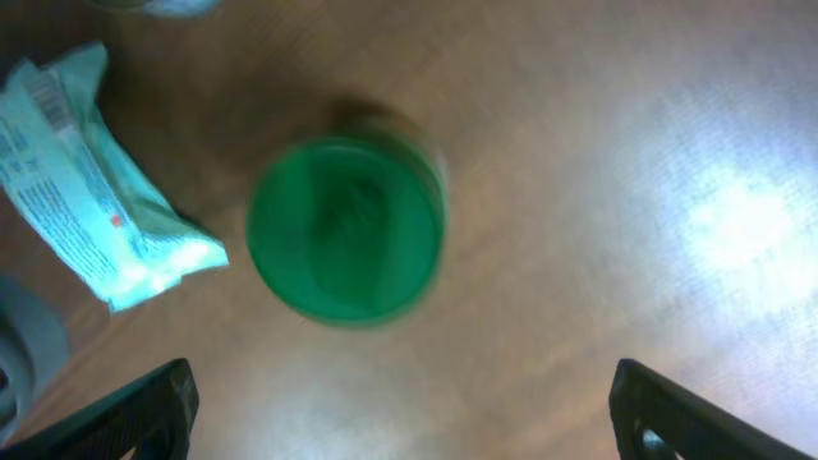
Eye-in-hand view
Swiping the pale mint packet seen at (100,215) toward the gripper: right or left, from the camera's view?
Answer:
Right.
Suppose each object is pasted where the other one was. Is the green-lidded jar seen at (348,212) now to the right or left of the pale mint packet seen at (100,215)?
Answer:
Left.
If a cord tied at the lens exactly reached the pale mint packet seen at (100,215), would it be too short for the green-lidded jar?
Answer:
No.
